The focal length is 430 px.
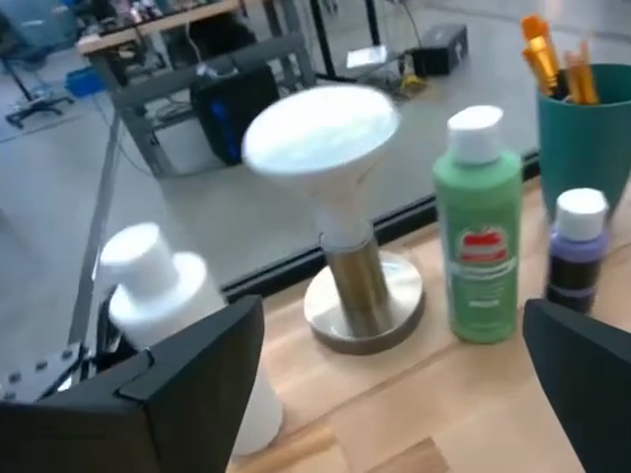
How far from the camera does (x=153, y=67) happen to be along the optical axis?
8.882 feet

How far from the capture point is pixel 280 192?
7.472 ft

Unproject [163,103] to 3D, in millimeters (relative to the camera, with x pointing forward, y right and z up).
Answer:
(2892, -985, 874)

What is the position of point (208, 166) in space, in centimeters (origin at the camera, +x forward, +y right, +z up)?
(273.8, -66.1, 43.9)

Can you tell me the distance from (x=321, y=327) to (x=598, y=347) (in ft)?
0.86

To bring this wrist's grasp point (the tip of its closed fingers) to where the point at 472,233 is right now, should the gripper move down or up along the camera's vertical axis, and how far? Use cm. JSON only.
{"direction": "up", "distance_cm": 2.2}

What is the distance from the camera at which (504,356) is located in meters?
0.28

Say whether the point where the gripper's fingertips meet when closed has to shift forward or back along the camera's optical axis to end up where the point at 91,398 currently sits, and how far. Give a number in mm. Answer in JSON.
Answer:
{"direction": "back", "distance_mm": 46}

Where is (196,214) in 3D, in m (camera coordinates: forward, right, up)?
(2.295, -0.615, 0.113)

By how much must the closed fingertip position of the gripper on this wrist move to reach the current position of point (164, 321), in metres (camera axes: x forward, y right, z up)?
(0.098, -0.090, -0.020)

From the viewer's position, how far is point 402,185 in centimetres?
204.0

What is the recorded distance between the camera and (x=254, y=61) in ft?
8.29

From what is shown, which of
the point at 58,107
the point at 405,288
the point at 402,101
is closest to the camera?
the point at 405,288

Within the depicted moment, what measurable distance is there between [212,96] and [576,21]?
2.91 m

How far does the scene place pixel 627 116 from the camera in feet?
0.91

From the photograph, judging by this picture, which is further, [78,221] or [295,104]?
[78,221]

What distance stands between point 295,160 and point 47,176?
11.847ft

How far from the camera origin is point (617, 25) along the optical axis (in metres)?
2.96

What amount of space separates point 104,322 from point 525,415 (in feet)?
1.09

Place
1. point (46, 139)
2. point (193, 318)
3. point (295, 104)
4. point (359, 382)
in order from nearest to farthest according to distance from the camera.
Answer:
point (193, 318) < point (295, 104) < point (359, 382) < point (46, 139)

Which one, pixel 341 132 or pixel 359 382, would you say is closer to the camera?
pixel 341 132

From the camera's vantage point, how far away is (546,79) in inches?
12.81

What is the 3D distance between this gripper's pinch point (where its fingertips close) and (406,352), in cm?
21.6

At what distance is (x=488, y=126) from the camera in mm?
209

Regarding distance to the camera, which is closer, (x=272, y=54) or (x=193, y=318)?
(x=193, y=318)

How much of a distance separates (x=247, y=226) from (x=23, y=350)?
1.01 meters

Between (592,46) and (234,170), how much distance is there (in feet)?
8.44
